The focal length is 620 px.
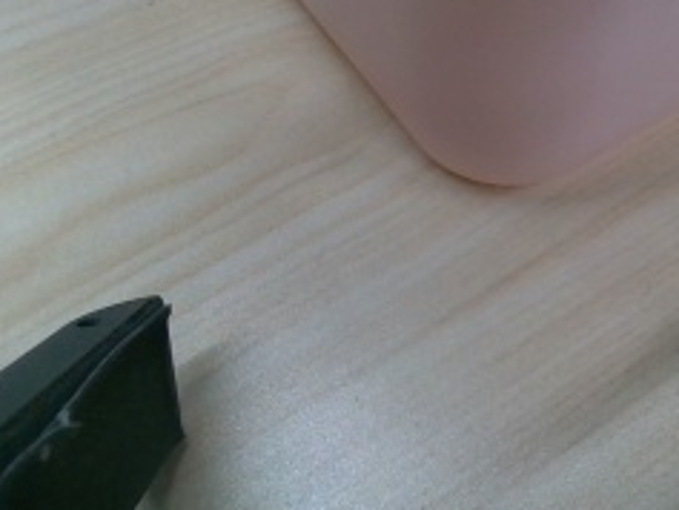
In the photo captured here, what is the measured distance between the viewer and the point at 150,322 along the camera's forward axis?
8.2 centimetres

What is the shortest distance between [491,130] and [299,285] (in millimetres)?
41

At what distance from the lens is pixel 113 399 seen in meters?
0.074

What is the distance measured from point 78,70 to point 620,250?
11.4 centimetres

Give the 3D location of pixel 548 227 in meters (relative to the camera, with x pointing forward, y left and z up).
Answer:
(0.110, -0.038, 0.005)

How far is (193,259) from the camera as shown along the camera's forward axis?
0.113 metres

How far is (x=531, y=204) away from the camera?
0.112 meters

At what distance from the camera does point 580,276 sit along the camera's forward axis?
0.343ft

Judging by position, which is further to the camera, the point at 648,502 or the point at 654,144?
the point at 654,144

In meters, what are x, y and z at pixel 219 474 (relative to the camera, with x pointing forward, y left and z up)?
(0.095, 0.018, -0.033)

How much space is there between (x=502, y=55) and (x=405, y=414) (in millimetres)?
55

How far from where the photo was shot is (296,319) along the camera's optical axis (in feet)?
0.347

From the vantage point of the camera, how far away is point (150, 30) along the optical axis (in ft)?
0.464

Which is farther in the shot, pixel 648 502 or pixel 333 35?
pixel 333 35

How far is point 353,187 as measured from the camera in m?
0.117

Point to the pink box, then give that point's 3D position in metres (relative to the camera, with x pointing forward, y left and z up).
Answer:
[554, 53], at (0.083, -0.030, 0.028)

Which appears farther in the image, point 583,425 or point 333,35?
point 333,35

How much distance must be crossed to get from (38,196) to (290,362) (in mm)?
59
